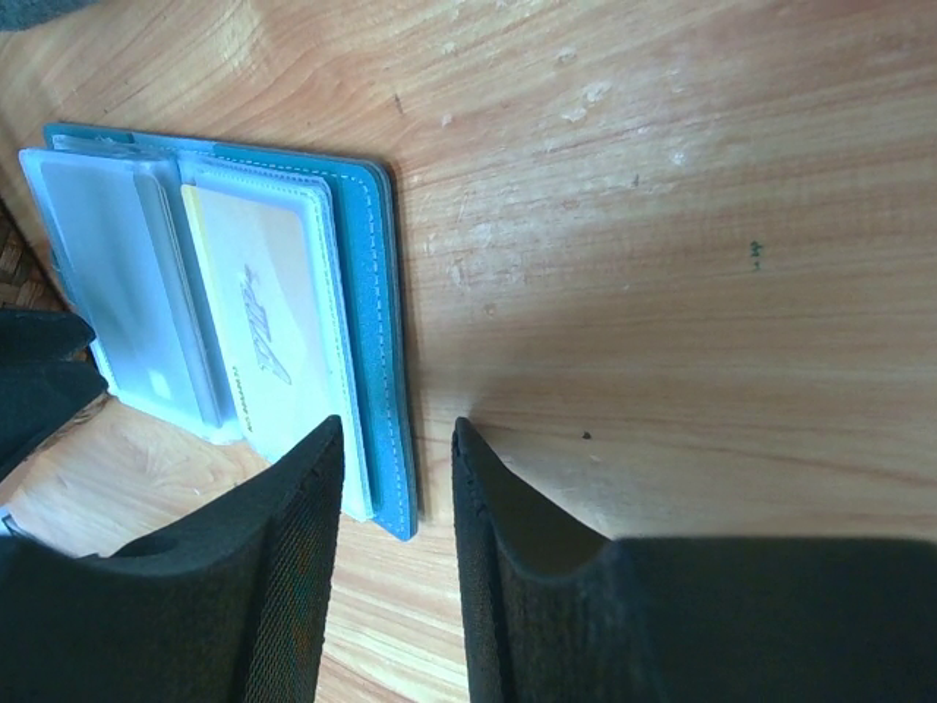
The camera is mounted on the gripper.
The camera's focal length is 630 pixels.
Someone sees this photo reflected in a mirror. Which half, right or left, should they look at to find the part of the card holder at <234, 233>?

Right.

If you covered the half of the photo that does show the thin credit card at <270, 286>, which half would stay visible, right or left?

Right.

